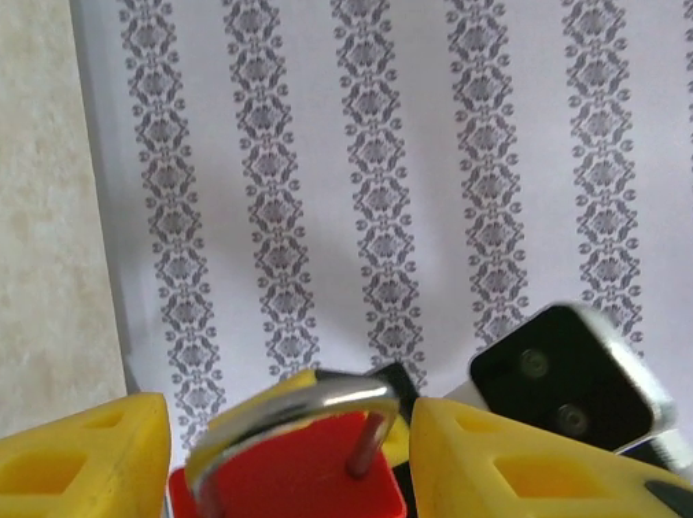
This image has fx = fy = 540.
In the gripper's camera frame: up or down to point at the padlock @ column 295, row 489? Format: JSON
=> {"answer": "down"}
Could you estimate how far the padlock @ column 295, row 489 is from the camera? Use cm. Round it. Format: JSON
=> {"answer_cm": 9}
